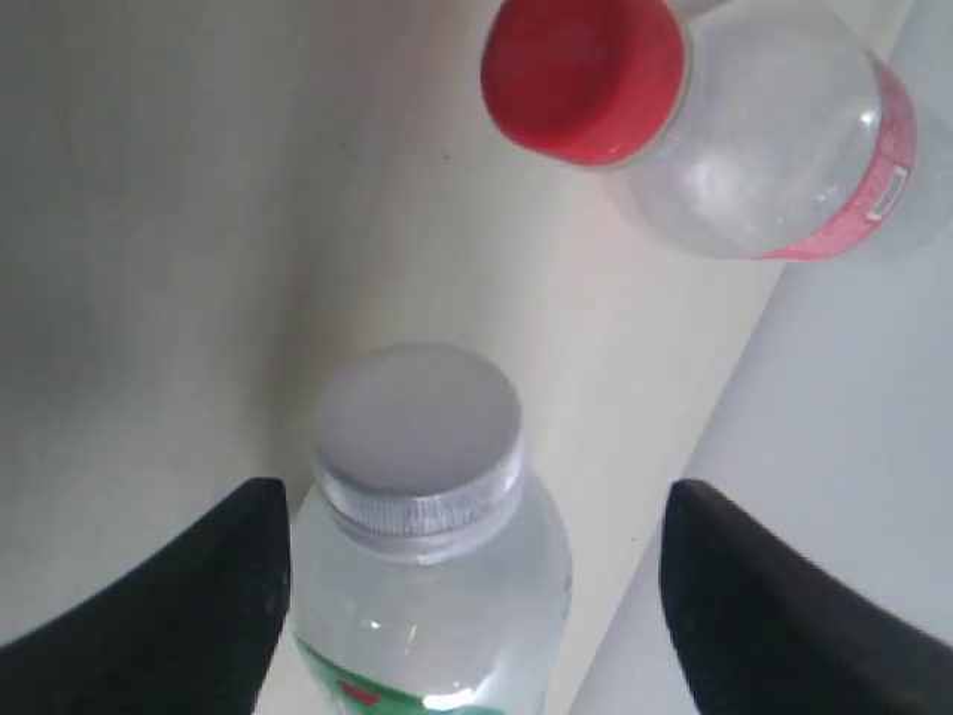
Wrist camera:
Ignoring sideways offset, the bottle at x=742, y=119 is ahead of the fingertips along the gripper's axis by 2.0 inches.
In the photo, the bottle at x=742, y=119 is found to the right of the gripper.
